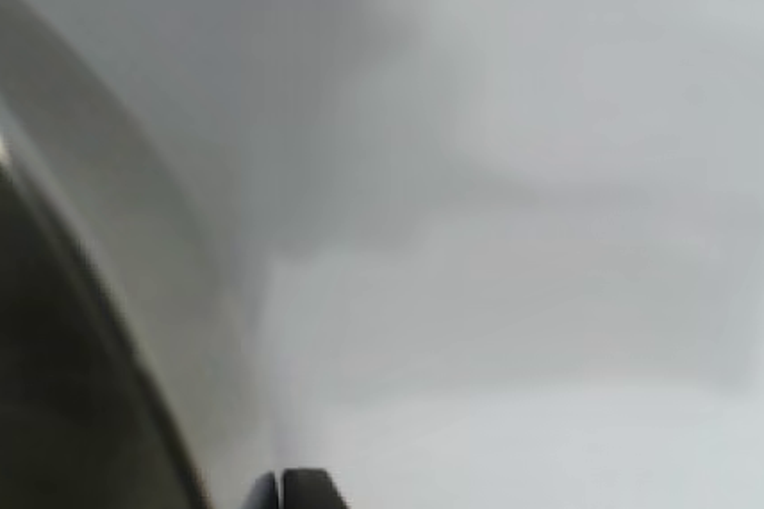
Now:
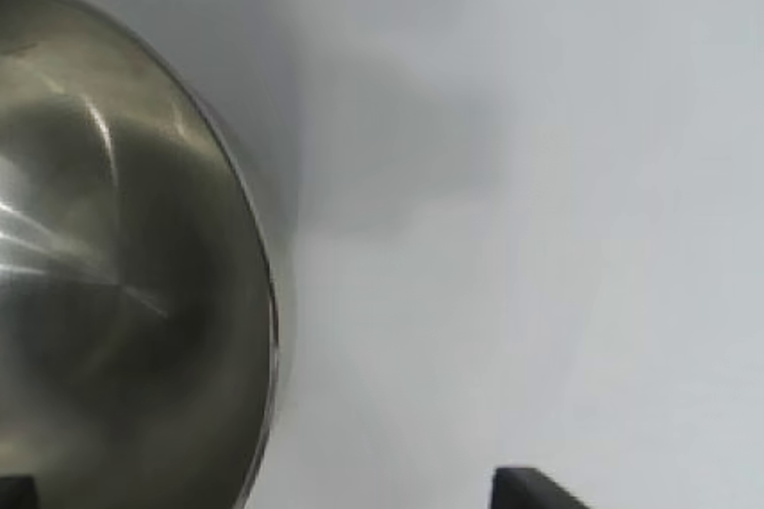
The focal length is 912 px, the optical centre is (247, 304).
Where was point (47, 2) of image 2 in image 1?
out of view
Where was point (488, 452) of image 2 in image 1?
out of view
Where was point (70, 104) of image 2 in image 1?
out of view
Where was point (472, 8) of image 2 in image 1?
out of view
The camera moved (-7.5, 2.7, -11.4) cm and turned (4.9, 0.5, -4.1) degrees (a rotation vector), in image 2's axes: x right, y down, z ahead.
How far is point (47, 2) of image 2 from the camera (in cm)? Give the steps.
Match in image 1: out of view, so can't triangulate
Estimated depth ≈ 28.5 cm
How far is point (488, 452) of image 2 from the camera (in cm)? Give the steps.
Match in image 1: out of view, so can't triangulate
Estimated depth ≈ 32.2 cm
